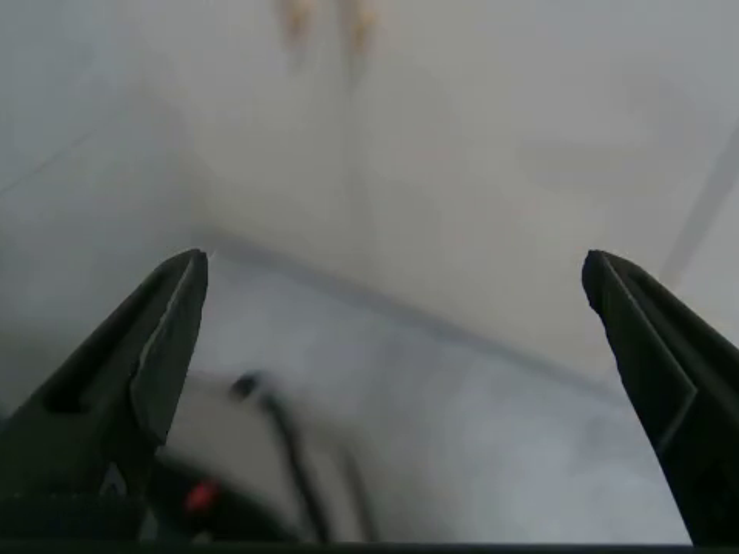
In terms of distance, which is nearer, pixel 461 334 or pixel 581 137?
pixel 581 137

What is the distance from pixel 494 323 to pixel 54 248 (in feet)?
2.54

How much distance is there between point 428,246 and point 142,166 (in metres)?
0.57

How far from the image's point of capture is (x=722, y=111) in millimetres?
461

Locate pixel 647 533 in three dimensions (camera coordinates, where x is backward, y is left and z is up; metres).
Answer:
(-0.721, -0.397, -0.367)

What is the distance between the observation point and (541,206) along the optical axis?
64.8 cm

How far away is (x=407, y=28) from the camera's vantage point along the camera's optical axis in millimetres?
554

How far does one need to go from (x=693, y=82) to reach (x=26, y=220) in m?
0.91

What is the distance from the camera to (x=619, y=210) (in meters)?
0.59

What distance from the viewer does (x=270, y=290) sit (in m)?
1.06

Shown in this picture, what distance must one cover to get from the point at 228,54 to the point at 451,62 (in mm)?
339

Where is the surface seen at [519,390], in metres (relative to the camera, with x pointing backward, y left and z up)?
(-0.868, -0.257, -0.195)

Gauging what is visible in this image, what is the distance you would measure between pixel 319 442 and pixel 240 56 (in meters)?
0.61

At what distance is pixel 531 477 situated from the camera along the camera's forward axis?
0.78 meters

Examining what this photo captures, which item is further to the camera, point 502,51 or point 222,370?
point 222,370

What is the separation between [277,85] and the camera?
0.71 meters

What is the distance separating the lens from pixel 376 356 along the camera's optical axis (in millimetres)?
936

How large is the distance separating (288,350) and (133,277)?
0.35m

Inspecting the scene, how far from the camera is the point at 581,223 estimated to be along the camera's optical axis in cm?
63.4

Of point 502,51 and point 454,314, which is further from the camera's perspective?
point 454,314

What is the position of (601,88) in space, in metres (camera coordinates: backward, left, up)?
(-0.499, -0.229, 0.187)
